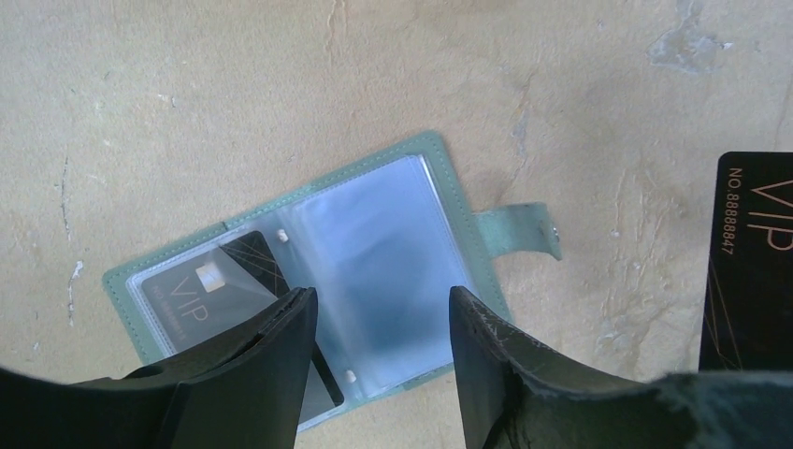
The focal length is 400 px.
the black credit card at (747, 323) lateral side = right
the black credit card at (747, 323) range from camera (centimetres) = 11
fingertips to the card holder at (372, 236) along approach axis (centimetres) = 3
